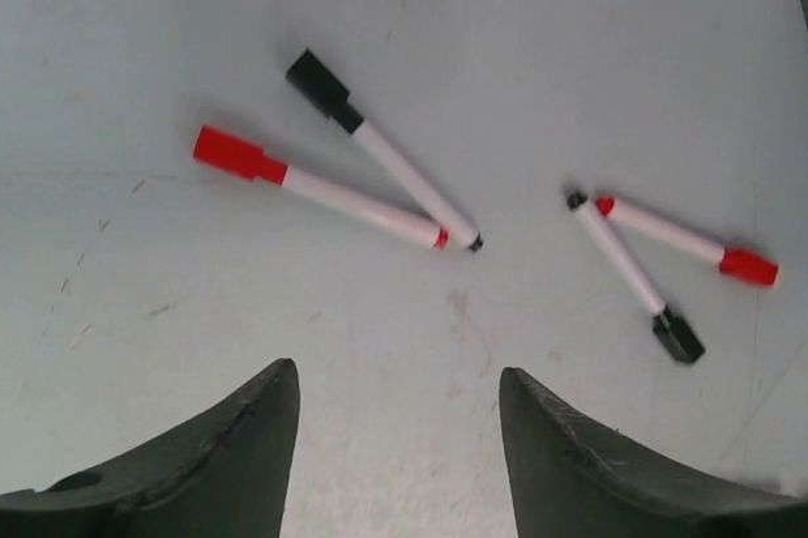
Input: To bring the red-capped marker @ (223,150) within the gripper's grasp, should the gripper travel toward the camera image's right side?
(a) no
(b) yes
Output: (a)
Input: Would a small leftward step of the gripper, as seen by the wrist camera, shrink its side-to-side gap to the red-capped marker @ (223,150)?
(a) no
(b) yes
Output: (b)
